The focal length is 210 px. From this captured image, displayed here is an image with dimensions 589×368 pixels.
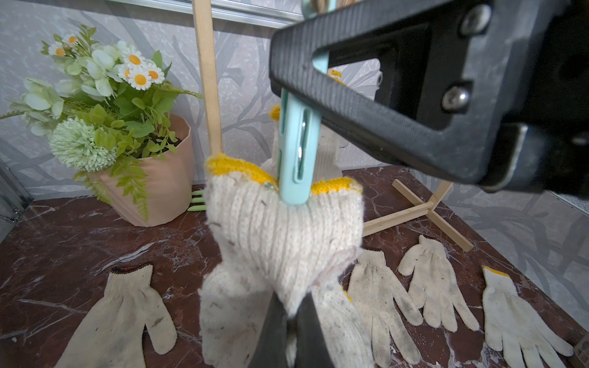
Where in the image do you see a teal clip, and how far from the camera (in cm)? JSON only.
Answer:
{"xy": [298, 149], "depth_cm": 8.4}

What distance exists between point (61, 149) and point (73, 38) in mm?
157

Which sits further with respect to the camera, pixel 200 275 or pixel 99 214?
pixel 99 214

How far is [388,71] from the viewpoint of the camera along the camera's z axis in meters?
0.10

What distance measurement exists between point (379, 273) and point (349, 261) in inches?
16.72

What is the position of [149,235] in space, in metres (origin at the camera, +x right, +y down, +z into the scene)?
(-0.310, 0.105, 0.445)

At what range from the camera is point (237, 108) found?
540 mm

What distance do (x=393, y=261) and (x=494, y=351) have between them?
8.27 inches

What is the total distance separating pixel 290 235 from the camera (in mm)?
83

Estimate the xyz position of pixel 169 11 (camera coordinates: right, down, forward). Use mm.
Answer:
(-234, -302, 388)

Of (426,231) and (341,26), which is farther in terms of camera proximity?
(426,231)

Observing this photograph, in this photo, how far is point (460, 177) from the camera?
0.223 ft

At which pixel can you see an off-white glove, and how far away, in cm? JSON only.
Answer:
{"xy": [280, 229], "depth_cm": 8.4}

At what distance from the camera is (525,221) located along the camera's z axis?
57.4cm

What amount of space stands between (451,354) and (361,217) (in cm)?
46.2

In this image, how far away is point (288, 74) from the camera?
71mm

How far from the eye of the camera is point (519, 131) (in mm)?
61

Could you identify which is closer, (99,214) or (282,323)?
(282,323)

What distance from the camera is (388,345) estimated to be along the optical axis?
0.36 m
